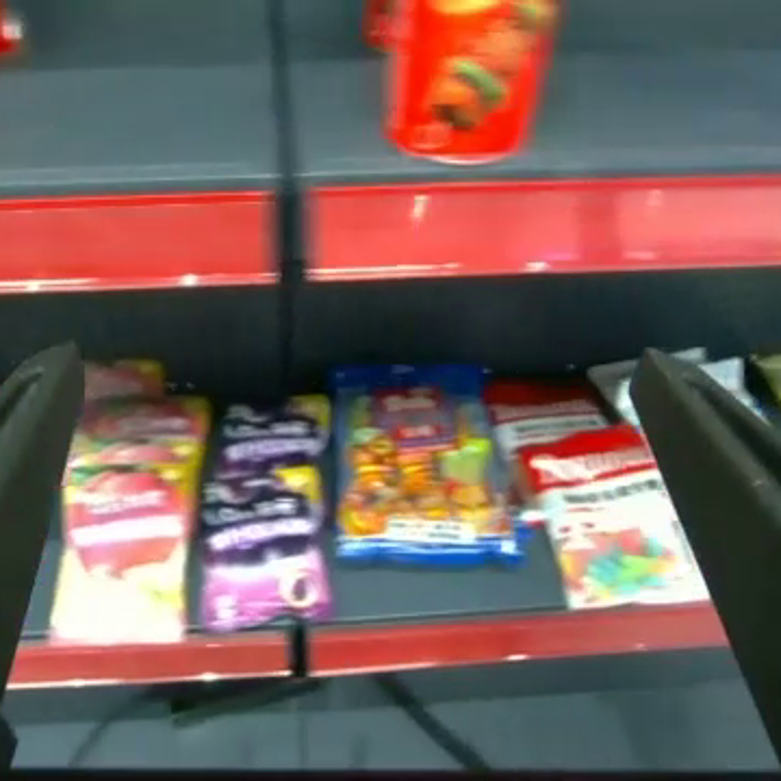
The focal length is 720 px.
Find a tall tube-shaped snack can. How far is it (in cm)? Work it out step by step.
Position in the image: (471, 46)
Endpoints: (389, 82), (541, 82)
Span in the image = 541 - 389 = 152 px
Real span ≈ 6.6 cm
Depth = focal length × real span / span in the image = 720 × 6.6 / 152 = 31.3 cm
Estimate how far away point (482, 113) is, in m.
0.303
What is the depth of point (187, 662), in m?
0.614
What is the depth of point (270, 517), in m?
0.668
